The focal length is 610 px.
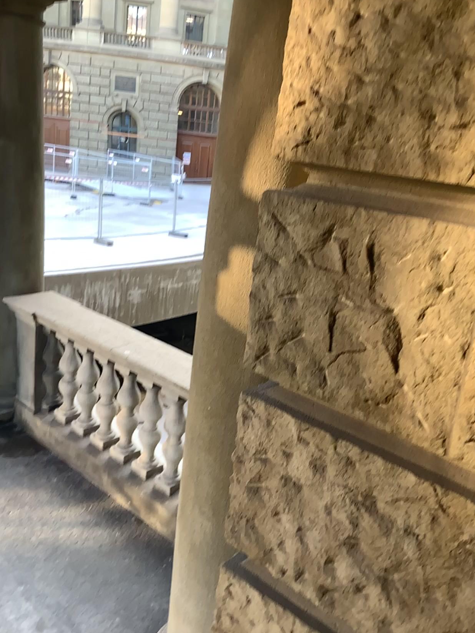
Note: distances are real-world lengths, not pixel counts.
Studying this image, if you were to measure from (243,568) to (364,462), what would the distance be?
59 centimetres

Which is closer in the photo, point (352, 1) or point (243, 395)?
point (352, 1)

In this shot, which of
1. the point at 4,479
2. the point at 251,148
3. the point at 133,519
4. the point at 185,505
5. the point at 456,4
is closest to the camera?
the point at 456,4

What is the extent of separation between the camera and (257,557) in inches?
63.5

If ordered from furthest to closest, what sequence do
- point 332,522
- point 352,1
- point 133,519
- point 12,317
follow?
1. point 12,317
2. point 133,519
3. point 332,522
4. point 352,1

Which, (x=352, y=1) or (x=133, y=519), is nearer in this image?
(x=352, y=1)

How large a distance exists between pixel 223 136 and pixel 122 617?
2.36 m

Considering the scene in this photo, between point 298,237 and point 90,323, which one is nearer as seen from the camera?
point 298,237

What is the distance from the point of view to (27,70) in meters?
4.20

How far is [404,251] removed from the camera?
1184 millimetres

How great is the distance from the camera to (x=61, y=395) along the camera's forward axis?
437cm

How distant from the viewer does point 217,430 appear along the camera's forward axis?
2194 millimetres

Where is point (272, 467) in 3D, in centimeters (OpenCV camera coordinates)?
(9, 37, 151)

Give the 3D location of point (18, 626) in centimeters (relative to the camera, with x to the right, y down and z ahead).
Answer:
(-102, 145, 291)

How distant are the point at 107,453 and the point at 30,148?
7.26 ft

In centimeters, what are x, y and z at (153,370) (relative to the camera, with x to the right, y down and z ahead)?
(-48, 31, 356)

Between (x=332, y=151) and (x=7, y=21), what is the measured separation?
3712 mm

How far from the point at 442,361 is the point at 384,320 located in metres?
0.14

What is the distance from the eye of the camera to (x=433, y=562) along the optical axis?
1251 mm

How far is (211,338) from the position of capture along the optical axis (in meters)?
2.12

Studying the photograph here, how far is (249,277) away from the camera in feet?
6.06

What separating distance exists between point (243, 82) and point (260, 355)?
0.91m

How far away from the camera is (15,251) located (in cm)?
458
